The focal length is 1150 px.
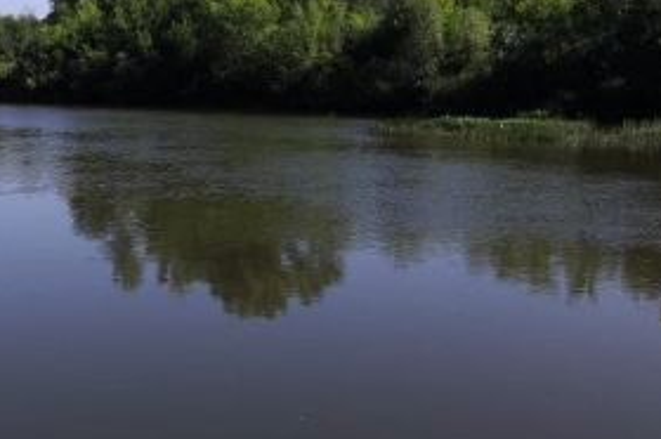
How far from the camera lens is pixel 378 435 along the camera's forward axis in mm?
10347

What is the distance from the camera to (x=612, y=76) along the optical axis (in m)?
59.3

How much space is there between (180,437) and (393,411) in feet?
7.14

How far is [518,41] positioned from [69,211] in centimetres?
4478

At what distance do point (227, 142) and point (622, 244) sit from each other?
2678 centimetres

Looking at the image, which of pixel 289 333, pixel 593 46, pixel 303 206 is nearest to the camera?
pixel 289 333

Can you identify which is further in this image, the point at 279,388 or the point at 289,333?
the point at 289,333

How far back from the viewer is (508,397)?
1163 cm

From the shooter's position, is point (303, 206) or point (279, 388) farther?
point (303, 206)

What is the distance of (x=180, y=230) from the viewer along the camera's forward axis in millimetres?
21829

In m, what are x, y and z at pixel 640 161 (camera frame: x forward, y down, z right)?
(38.99, -1.92, 10.27)

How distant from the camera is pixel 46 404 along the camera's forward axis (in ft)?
35.4

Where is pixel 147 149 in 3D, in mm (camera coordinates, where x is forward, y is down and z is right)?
(42245, -2590, -6817)

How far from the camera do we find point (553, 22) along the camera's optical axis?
209ft

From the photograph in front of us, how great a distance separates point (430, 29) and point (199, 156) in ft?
107

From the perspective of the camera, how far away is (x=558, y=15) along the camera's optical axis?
209 feet

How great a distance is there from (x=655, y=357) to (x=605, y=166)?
24.4 meters

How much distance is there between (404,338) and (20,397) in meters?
4.89

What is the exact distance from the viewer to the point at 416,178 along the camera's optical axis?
32429 mm

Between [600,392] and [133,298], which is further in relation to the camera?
[133,298]

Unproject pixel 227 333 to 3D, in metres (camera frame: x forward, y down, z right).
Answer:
(13.80, 1.38, -1.25)

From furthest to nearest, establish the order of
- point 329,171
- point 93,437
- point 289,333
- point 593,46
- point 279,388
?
point 593,46, point 329,171, point 289,333, point 279,388, point 93,437

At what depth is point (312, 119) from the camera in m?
66.0
